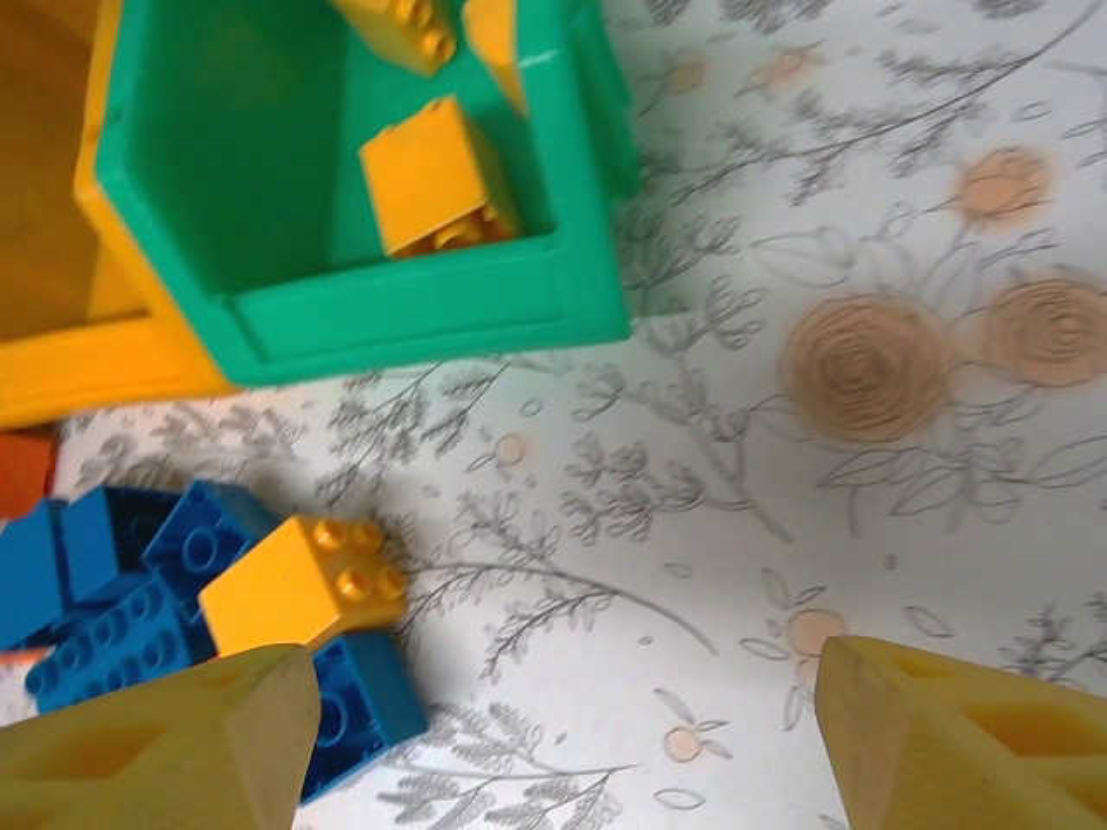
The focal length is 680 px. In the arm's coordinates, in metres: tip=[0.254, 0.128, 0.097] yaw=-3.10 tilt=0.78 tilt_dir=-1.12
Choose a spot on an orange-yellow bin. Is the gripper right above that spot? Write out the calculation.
Orange-yellow bin: at (94, 336)
Where the gripper would land: (687, 637)
Error right in the picture ≈ -0.165 m
Error up in the picture ≈ 0.090 m
Picture right, in the arm's axes = (cos(yaw), sin(yaw)) = (cos(-3.10), sin(-3.10)) = (-0.999, -0.042)
Picture up, in the arm's axes = (-sin(yaw), cos(yaw)) = (0.042, -0.999)
Move = error right · picture right + error up · picture up = -0.165 · (-0.999, -0.042) + 0.090 · (0.042, -0.999) = (0.169, -0.083) m
Target = tip + move = (0.254, 0.128) + (0.169, -0.083) = (0.423, 0.045) m
Distance to move = √(0.169² + (-0.083)²) = 0.188 m
Lined up (within 0.02 m)? 0.188 ≥ 0.02, so no
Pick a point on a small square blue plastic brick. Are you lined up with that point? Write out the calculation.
Small square blue plastic brick: at (374, 713)
Where the gripper would land: (687, 637)
Error right in the picture ≈ -0.075 m
Error up in the picture ≈ -0.017 m
Picture right, in the arm's axes = (cos(yaw), sin(yaw)) = (cos(-3.10), sin(-3.10)) = (-0.999, -0.042)
Picture up, in the arm's axes = (-sin(yaw), cos(yaw)) = (0.042, -0.999)
Move = error right · picture right + error up · picture up = -0.075 · (-0.999, -0.042) + (-0.017) · (0.042, -0.999) = (0.074, 0.020) m
Target = tip + move = (0.254, 0.128) + (0.074, 0.020) = (0.328, 0.148) m
Distance to move = √(0.074² + 0.020²) = 0.077 m
Lined up (within 0.02 m)? 0.077 ≥ 0.02, so no
